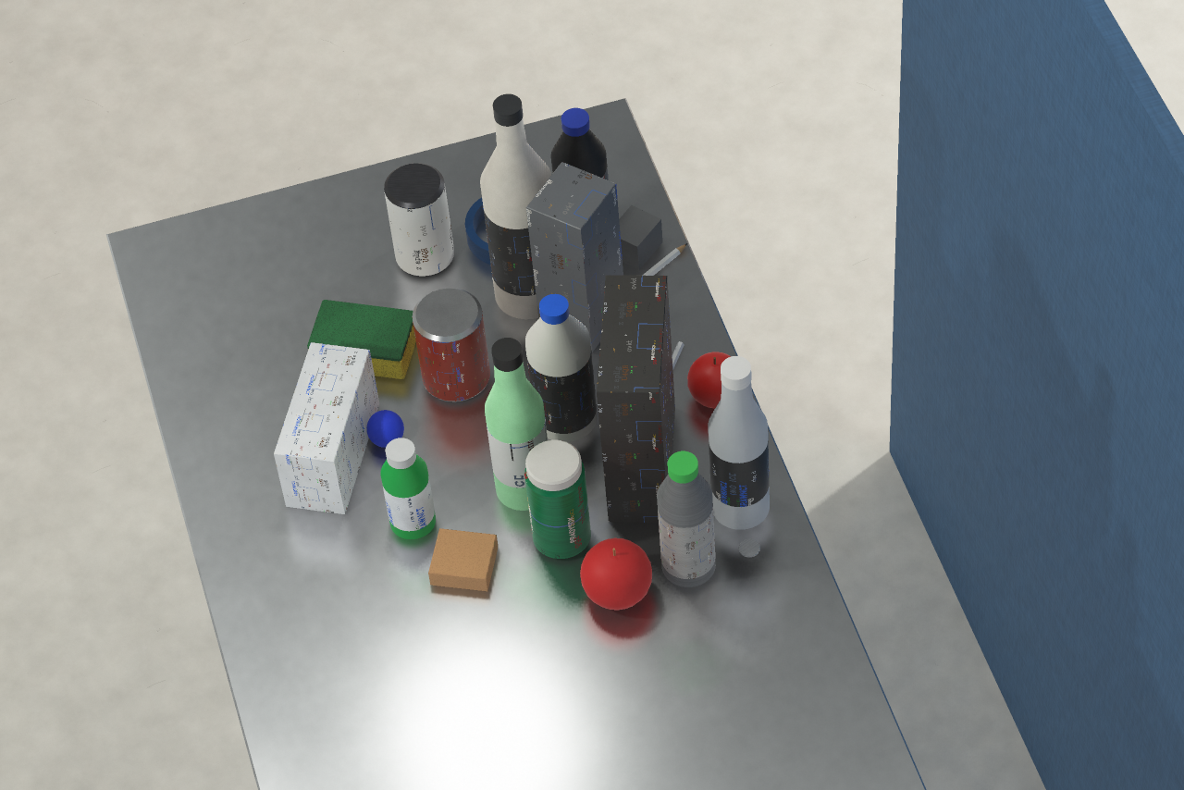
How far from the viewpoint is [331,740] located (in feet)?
9.955

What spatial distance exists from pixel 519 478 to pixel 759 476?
0.818ft

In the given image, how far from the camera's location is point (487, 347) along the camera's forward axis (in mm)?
3270

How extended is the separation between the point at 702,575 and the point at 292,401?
46.4 cm

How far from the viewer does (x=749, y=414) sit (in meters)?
3.037

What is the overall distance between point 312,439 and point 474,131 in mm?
1612

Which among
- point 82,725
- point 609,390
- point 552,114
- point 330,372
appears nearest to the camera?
point 609,390

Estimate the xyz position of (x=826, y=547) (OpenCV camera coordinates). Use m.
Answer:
(0.320, 0.208, 4.177)

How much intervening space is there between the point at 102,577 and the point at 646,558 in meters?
1.349

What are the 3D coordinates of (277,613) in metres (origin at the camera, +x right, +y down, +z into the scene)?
(-0.321, 0.224, 3.132)

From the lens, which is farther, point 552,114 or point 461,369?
point 552,114

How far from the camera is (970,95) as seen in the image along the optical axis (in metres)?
3.414

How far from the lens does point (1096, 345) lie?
10.532 ft

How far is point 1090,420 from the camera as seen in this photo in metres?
3.304

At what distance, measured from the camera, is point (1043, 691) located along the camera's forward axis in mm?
3802

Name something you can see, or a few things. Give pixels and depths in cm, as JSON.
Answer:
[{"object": "coin", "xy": [749, 548], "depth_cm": 314.5}, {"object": "can", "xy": [451, 344], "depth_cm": 320.7}]

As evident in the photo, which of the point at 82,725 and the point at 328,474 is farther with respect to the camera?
the point at 82,725

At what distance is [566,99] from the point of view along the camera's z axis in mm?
4724
